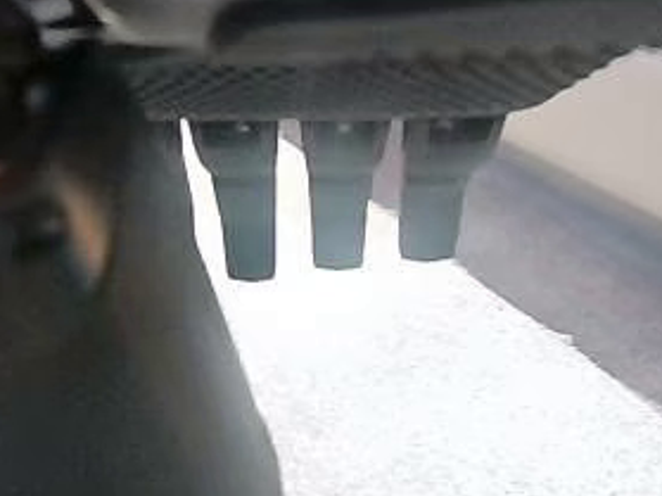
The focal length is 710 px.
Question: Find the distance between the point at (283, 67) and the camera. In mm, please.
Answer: It's 66 mm away.

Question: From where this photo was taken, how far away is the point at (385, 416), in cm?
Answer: Somewhere near 61.8 cm.

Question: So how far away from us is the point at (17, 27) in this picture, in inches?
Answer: It's 2.3 in away.

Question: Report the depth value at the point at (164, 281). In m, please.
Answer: Approximately 0.073 m.

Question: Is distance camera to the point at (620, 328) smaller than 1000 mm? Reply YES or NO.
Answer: YES.

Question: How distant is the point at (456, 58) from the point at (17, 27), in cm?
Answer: The distance is about 3.6 cm.

